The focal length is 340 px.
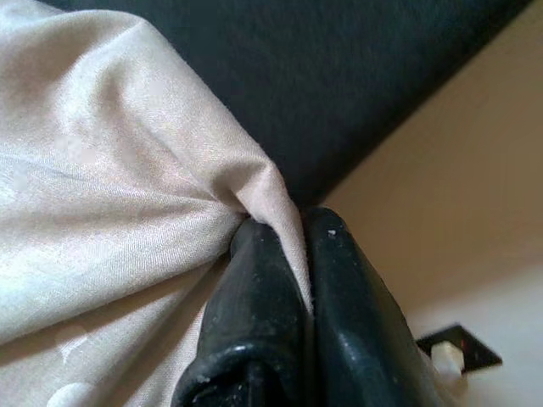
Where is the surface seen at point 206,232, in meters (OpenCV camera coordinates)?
(-0.016, 0.008, 0.083)

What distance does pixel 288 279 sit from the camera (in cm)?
6.1

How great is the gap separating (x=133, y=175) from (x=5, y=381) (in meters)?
0.056

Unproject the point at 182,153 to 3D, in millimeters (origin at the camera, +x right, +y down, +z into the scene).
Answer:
(-21, -11, 82)

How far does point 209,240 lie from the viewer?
0.084 meters

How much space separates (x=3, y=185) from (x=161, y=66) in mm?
52

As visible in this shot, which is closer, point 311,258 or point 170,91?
point 311,258

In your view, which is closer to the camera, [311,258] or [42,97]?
[311,258]

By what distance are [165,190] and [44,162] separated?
35 mm

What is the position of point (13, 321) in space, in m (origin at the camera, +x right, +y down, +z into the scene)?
(-0.058, 0.028, 0.077)

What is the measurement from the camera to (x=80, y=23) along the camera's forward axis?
9.7 centimetres

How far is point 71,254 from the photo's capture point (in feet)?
0.267

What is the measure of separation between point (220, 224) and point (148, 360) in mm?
37

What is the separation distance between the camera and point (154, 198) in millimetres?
86

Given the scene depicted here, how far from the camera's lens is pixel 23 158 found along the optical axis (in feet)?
0.301

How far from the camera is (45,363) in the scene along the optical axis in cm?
7.8

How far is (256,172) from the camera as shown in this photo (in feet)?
0.240

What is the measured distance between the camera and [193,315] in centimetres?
9.0

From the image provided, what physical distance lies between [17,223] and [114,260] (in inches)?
1.13

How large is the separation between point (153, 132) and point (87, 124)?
0.019 meters
